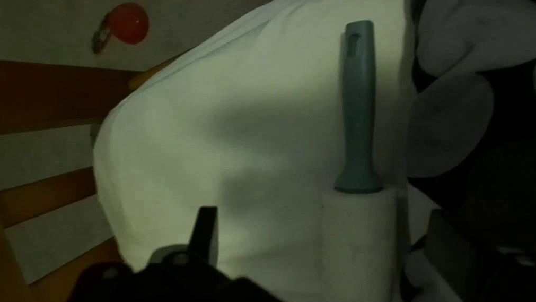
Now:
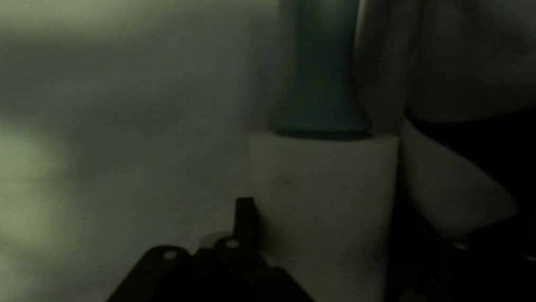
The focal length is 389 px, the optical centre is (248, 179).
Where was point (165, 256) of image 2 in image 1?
on the gripper
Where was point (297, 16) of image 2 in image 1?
[351, 136]
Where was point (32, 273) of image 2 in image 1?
[236, 249]
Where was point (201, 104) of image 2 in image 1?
[313, 171]
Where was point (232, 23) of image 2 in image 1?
[327, 135]
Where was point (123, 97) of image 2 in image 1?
[279, 169]
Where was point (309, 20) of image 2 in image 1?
[355, 138]
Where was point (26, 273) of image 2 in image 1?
[233, 249]
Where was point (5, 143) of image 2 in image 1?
[229, 189]
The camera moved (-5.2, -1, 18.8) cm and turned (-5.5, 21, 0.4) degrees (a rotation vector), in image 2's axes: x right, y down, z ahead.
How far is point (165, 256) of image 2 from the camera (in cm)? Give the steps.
In image 1: it moves with the camera, so can't triangulate
Estimated depth ≈ 11.4 cm
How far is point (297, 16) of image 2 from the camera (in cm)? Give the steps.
In image 1: (351, 136)
Lens distortion: small
With the camera's turn undone = (351, 136) rotated by (5.5, -21, -0.4) degrees = (206, 99)
Disparity in x = 206 - 297 = -91 px
Pixels from centre = 206 - 248 = -42 px
Depth = (focal length · move right - pixels from centre · move ahead) / disparity = (389 · (-5.2) - (-42) · 18.8) / (-91) = (-2022.8 - (-789.6)) / (-91) = -1233.2 / (-91) = 13.6 cm
